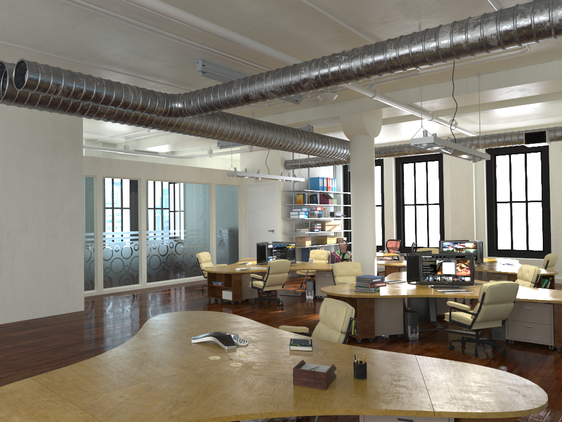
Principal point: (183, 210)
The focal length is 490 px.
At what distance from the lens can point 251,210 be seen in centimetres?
1644

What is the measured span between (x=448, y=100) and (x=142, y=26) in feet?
21.0

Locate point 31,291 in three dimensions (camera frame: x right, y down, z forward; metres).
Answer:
(-2.94, 1.55, 9.41)

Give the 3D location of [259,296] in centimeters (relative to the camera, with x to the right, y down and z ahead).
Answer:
(184, 207, 1176)

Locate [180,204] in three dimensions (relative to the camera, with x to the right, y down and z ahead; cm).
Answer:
(-10, -19, 1461)

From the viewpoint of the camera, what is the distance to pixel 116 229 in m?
12.9

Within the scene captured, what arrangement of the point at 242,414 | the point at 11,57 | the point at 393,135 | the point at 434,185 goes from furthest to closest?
the point at 434,185, the point at 393,135, the point at 11,57, the point at 242,414

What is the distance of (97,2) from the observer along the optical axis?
18.7ft

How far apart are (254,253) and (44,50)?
10.8 meters

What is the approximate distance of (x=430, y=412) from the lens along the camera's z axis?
9.49ft

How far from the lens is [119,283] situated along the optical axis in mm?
12942

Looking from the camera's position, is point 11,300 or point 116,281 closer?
point 11,300

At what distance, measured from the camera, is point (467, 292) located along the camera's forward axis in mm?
7325

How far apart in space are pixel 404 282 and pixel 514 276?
3.18 m

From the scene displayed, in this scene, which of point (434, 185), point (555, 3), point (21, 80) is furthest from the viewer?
point (434, 185)

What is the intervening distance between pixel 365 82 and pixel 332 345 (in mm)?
6348

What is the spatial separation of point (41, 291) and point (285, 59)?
6280mm

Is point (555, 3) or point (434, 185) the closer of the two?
point (555, 3)

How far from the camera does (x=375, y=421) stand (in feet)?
10.8

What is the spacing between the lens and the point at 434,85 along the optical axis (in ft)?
30.6

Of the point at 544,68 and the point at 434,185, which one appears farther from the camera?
the point at 434,185

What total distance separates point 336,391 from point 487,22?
3.46 metres

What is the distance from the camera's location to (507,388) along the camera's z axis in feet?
10.7
